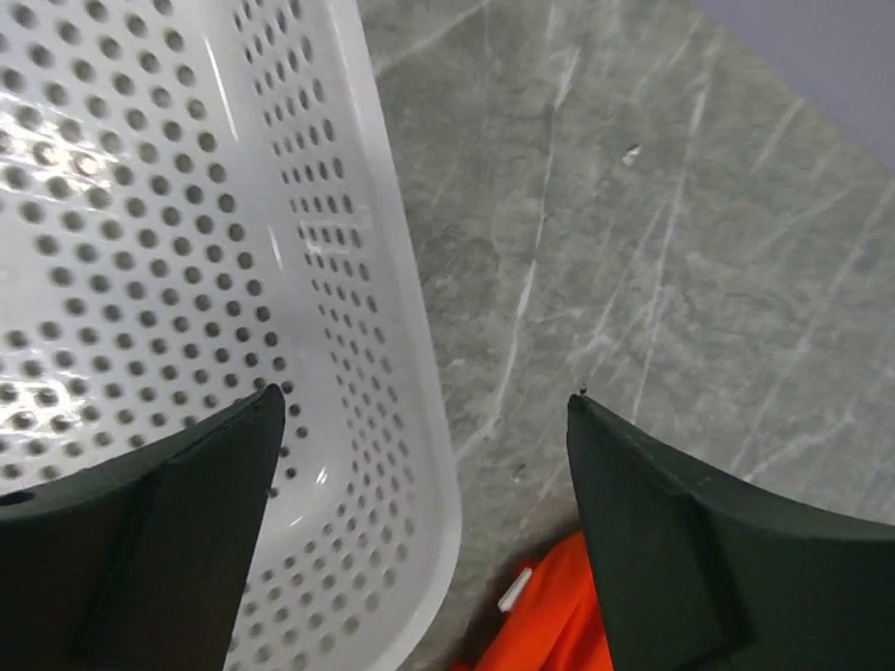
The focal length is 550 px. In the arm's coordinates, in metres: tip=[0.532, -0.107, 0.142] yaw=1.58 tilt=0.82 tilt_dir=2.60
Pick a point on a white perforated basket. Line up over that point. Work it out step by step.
White perforated basket: pixel (206, 243)
Going straight down, the gripper lands at: (313, 332)
Gap right in the picture: about -0.042 m
Gap up in the picture: about 0.039 m
Picture right, in the arm's axes = (cos(yaw), sin(yaw)) = (cos(1.58), sin(1.58)) = (-0.009, 1.000)
Picture up, in the arm's axes = (-sin(yaw), cos(yaw)) = (-1.000, -0.009)
Move = gap right * picture right + gap up * picture up = -0.042 * (-0.009, 1.000) + 0.039 * (-1.000, -0.009) = (-0.039, -0.042) m
New position = tip + move = (0.532, -0.107) + (-0.039, -0.042) = (0.493, -0.149) m
Distance to move = sqrt((-0.039)^2 + (-0.042)^2) = 0.057 m
Already lined up (within 0.02 m)? 0.057 >= 0.02, so no
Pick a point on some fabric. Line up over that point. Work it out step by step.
Fabric: pixel (554, 632)
Going straight down, the gripper lands at: (313, 332)
Gap right in the picture: about 0.119 m
Gap up in the picture: about -0.177 m
Picture right, in the arm's axes = (cos(yaw), sin(yaw)) = (cos(1.58), sin(1.58)) = (-0.009, 1.000)
Picture up, in the arm's axes = (-sin(yaw), cos(yaw)) = (-1.000, -0.009)
Move = gap right * picture right + gap up * picture up = 0.119 * (-0.009, 1.000) + (-0.177) * (-1.000, -0.009) = (0.176, 0.121) m
New position = tip + move = (0.532, -0.107) + (0.176, 0.121) = (0.708, 0.014) m
Distance to move = sqrt(0.176^2 + 0.121^2) = 0.214 m
Already lined up (within 0.02 m)? 0.214 >= 0.02, so no
